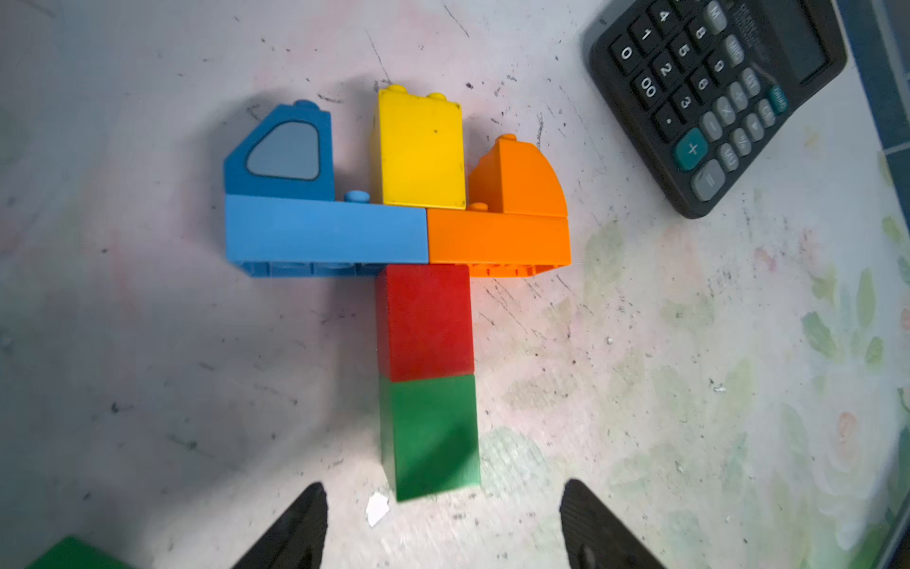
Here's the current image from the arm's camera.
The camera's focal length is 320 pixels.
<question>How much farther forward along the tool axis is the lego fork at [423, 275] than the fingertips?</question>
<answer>42 mm forward.</answer>
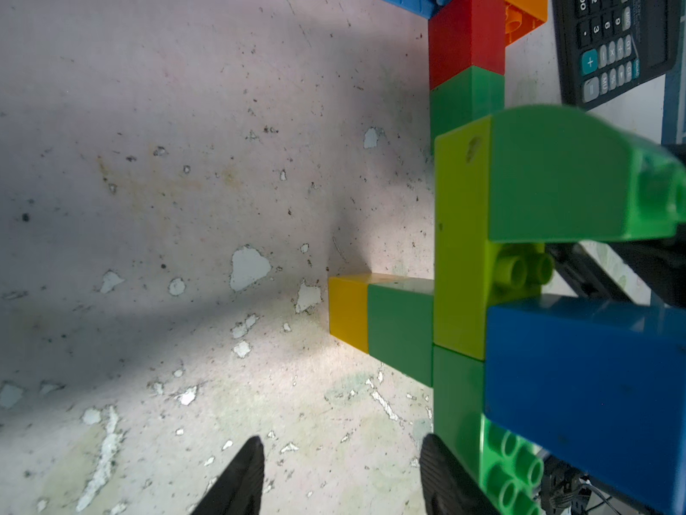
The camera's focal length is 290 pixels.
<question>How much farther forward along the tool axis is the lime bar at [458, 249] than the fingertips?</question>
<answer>21 mm forward.</answer>
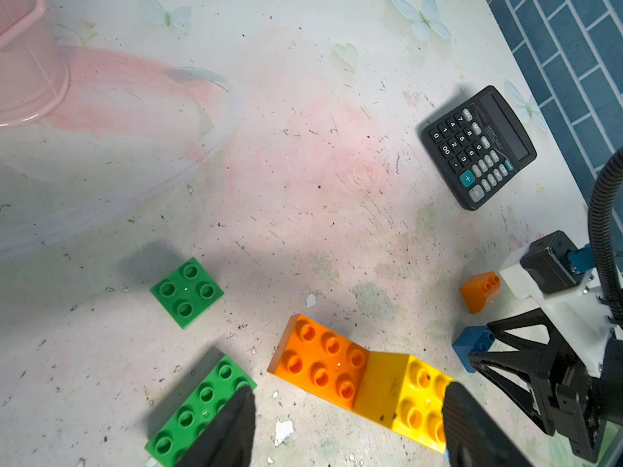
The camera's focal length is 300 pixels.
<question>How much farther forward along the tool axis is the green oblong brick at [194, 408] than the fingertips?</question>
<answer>61 mm forward.</answer>
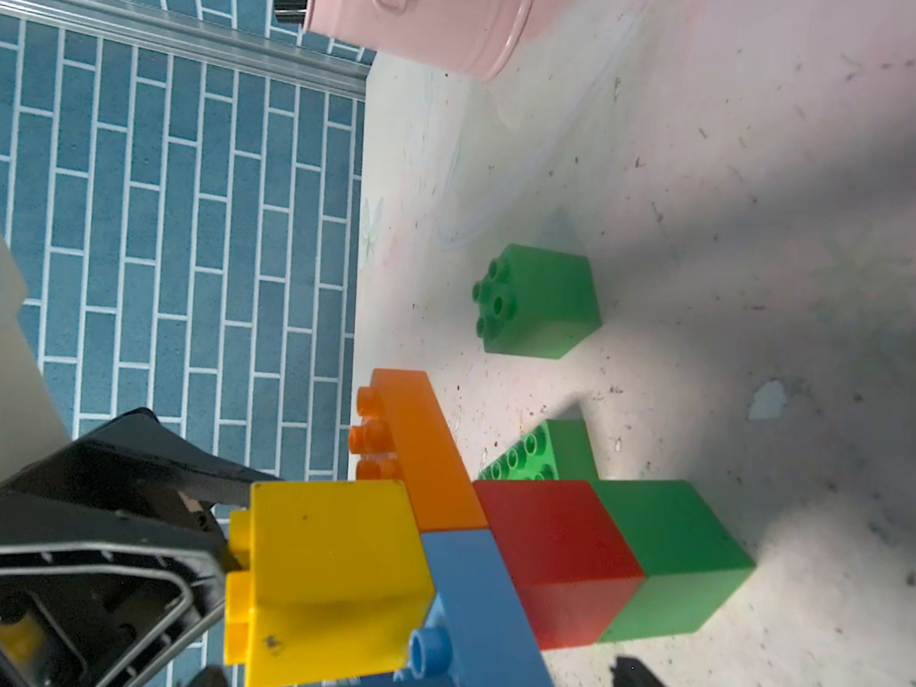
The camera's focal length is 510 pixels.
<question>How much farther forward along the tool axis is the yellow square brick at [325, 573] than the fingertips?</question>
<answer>17 mm forward.</answer>
